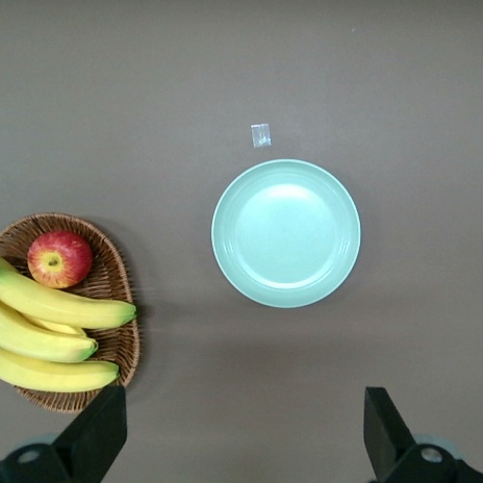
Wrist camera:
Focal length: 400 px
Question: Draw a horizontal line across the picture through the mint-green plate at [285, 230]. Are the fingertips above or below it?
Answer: In the picture, the fingertips are below the mint-green plate at [285, 230].

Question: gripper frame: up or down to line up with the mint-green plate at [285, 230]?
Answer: It's up in the gripper's frame.

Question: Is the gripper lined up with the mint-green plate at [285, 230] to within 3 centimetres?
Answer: no

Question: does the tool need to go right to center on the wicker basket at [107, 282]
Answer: no

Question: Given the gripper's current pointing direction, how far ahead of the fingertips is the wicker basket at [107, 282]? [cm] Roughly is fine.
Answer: Around 38 centimetres to go.

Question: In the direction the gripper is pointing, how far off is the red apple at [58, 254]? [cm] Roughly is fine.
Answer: About 33 centimetres.

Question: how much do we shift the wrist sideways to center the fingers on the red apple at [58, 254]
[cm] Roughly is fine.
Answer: Probably 25 centimetres to the left.

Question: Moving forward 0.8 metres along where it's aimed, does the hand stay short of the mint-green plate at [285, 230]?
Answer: no

